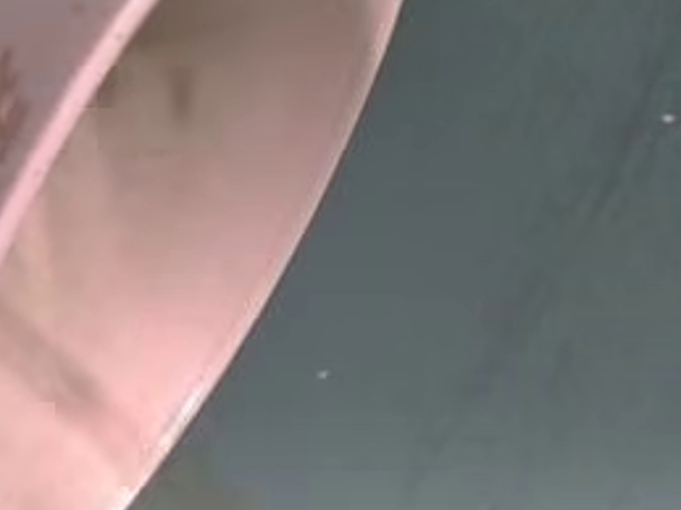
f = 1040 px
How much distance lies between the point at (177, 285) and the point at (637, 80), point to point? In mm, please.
About 714 millimetres.
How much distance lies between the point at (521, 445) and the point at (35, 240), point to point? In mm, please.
About 613 millimetres.
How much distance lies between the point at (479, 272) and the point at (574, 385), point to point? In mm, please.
About 111 millimetres.
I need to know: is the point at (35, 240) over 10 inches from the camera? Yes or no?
No
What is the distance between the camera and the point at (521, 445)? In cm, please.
Approximately 76.9 centimetres.
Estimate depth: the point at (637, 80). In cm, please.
Maybe 85.3 centimetres.
